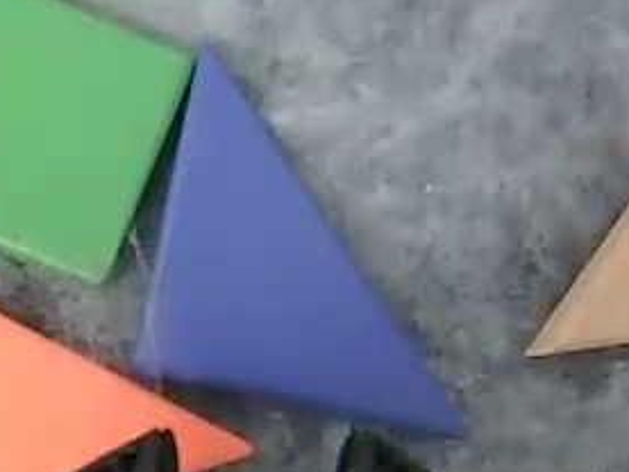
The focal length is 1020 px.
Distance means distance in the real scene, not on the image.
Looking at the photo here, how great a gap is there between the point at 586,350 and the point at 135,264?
6.9 centimetres

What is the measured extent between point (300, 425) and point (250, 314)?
19 millimetres

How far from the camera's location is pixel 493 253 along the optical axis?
0.16 m

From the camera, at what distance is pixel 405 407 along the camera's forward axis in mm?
143

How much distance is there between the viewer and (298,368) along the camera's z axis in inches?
5.58

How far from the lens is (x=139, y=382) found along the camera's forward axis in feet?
0.48

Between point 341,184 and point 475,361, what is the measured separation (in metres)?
0.03

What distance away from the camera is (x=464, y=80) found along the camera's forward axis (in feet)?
0.52

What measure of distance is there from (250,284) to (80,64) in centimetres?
3.9

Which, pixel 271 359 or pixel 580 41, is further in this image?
pixel 580 41

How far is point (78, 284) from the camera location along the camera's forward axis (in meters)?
0.15

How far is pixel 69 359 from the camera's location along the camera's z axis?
13.7cm

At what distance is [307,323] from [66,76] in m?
0.05

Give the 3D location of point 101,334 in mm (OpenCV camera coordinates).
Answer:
(-31, 14, 146)

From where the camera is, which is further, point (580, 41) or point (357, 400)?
point (580, 41)

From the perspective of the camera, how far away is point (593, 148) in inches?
6.32

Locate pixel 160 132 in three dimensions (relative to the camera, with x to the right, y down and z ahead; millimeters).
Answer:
(-22, -15, 144)

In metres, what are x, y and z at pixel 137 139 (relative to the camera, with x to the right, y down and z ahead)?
(-0.025, -0.014, 0.143)

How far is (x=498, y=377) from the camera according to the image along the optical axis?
15.4cm

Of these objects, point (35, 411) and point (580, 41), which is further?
point (580, 41)

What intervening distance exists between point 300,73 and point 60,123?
37mm
